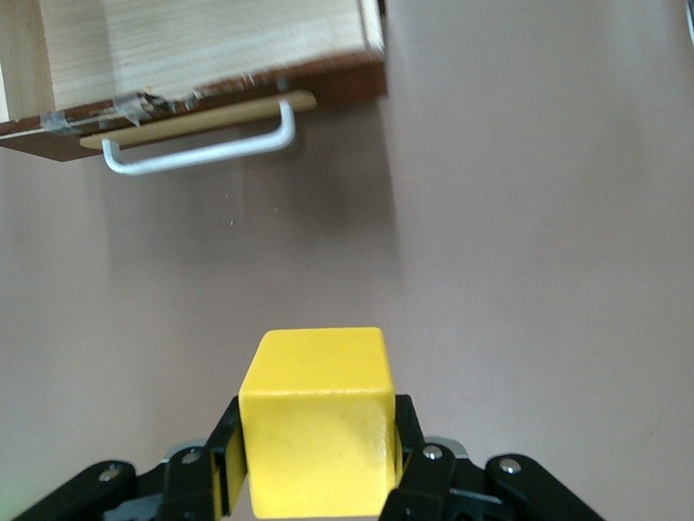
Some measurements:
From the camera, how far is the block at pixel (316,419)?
13.3 cm.

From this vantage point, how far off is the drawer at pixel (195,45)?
37.7 cm.

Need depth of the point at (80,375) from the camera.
51.4 cm.

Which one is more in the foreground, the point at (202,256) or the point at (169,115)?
The point at (169,115).

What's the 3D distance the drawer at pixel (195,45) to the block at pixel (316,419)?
37.0 cm.

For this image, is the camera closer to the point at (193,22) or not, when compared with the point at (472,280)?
Yes.

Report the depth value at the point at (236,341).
48.6 cm.

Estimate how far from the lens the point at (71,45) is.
39.7 cm.

